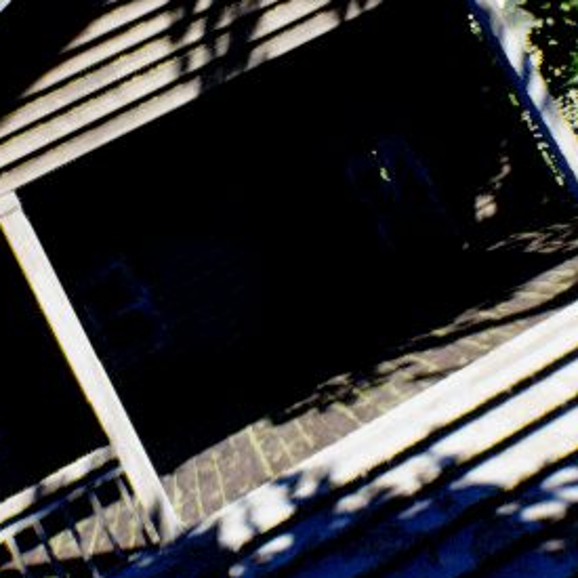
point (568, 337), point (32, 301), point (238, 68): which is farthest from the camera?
point (32, 301)

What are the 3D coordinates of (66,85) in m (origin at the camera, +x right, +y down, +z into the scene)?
(-2.08, -1.89, 5.80)

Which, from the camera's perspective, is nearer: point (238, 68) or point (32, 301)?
point (238, 68)

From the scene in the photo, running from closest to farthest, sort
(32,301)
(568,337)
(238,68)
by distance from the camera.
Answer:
1. (238,68)
2. (568,337)
3. (32,301)

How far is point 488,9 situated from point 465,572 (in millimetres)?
4887

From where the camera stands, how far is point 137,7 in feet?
19.2

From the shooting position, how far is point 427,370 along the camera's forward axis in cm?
746

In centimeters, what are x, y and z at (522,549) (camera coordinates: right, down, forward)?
(176, 194, 598)

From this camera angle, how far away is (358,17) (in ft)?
20.7

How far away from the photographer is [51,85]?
578 cm

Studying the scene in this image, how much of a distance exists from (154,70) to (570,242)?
5995 mm

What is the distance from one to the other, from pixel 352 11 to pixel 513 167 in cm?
659

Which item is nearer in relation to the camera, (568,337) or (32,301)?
(568,337)

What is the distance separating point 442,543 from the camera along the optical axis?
19.1 feet

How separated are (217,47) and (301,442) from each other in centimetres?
406

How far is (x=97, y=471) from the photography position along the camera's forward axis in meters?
10.0

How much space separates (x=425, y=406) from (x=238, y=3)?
4097mm

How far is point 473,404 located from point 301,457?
1.73m

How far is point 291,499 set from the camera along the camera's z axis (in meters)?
6.25

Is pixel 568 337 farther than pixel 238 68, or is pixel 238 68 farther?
pixel 568 337

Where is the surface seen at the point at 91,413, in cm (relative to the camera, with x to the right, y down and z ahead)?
(-322, 189, 1096)

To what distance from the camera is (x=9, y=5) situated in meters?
5.23

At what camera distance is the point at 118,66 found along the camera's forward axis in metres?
5.88
